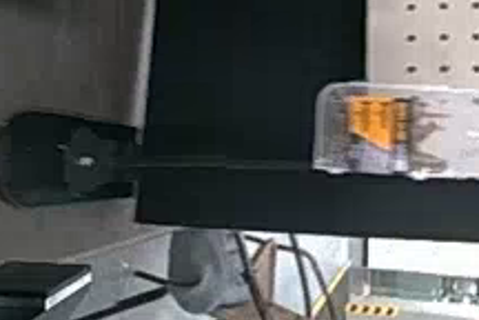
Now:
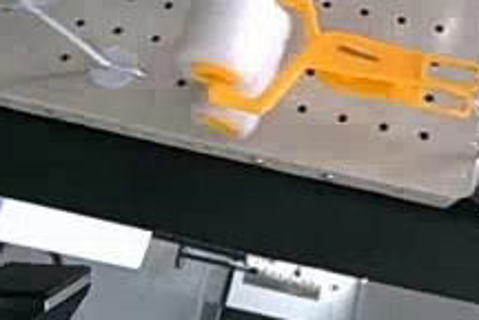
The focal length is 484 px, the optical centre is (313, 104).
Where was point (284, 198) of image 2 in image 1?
out of view
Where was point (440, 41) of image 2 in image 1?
out of view
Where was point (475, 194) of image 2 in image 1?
out of view
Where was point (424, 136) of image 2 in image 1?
out of view
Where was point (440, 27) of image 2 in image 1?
out of view
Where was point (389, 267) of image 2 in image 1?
out of view
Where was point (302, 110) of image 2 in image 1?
out of view
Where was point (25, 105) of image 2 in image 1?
[456, 177]
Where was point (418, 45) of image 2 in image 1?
out of view
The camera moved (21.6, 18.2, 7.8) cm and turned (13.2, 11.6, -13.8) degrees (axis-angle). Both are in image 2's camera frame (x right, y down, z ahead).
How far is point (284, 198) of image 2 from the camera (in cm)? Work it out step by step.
Same point in image 1: out of view, so can't triangulate
Depth: about 35.5 cm
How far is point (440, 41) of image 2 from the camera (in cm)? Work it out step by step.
Same point in image 1: out of view, so can't triangulate
Depth: about 36.5 cm
